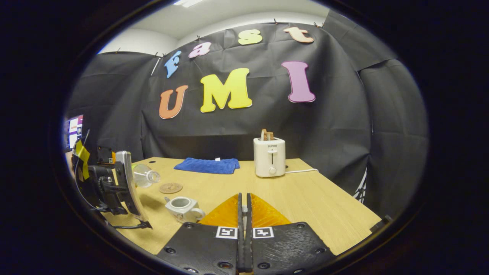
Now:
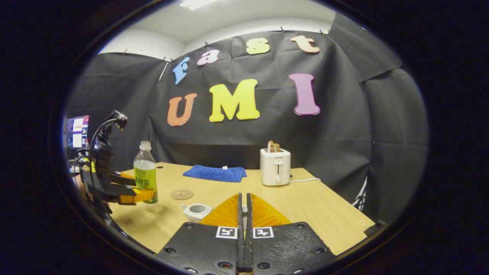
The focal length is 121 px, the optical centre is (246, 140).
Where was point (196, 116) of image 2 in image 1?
[188, 108]
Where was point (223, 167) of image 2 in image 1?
[216, 159]
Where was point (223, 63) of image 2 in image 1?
[214, 54]
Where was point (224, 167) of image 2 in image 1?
[217, 159]
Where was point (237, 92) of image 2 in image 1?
[228, 81]
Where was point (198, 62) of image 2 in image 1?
[189, 55]
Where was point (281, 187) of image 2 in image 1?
[276, 178]
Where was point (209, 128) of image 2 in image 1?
[200, 119]
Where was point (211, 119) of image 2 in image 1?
[202, 109]
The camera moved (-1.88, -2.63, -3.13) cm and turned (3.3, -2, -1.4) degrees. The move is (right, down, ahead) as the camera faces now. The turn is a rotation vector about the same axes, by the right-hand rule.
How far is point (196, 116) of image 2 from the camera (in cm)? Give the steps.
Match in image 1: (188, 108)
Lens distortion: too large to triangulate
Depth ~ 84.6 cm
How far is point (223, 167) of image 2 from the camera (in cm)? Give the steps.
Match in image 1: (216, 159)
Lens distortion: small
Without the rotation = (216, 159) rotated by (-3.3, 2, 1.4) degrees = (220, 165)
Disparity in x = 220 - 223 = -3 px, too small to triangulate
Depth ~ 77.7 cm
